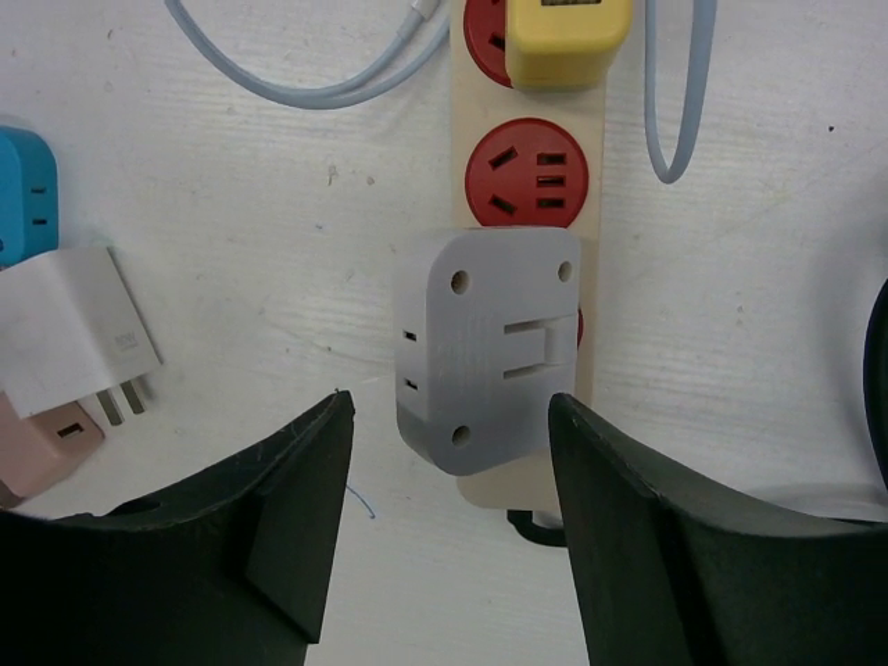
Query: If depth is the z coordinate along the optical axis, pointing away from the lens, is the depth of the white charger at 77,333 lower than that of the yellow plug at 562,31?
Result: no
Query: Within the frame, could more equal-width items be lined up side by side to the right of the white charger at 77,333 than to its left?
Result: yes
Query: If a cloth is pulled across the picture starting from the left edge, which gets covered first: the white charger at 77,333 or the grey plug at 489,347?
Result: the white charger
